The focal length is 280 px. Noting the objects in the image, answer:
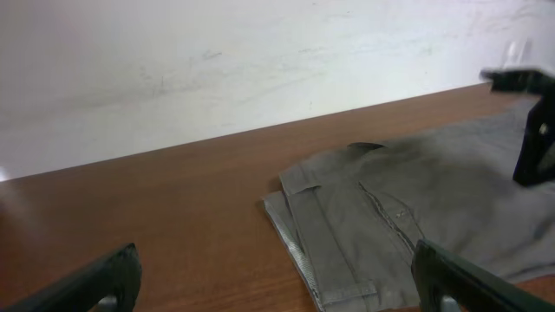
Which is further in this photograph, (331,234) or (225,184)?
(225,184)

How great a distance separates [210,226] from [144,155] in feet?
1.06

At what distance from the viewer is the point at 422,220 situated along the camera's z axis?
1.070 feet

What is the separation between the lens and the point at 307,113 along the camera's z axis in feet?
2.08

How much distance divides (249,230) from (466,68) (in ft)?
2.01

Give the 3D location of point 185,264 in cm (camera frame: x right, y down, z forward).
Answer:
(-10.9, 12.7, 32.8)

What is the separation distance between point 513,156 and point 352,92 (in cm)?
31.7

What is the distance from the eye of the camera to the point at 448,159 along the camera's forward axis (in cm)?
41.9

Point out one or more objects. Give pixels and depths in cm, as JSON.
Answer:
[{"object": "pale wall", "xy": [261, 61], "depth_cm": 56.8}]

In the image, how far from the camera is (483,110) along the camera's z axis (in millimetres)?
536

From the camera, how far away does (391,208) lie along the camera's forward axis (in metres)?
0.35

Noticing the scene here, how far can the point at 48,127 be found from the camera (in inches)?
22.77

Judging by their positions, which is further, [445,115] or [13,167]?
[13,167]

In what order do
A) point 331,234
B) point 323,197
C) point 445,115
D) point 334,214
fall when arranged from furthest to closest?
point 445,115, point 323,197, point 334,214, point 331,234

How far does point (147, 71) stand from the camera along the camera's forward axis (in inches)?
21.66

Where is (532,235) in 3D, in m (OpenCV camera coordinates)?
(0.260, 0.081, 0.285)

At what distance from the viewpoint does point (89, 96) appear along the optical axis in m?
0.56

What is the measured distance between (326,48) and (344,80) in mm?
79
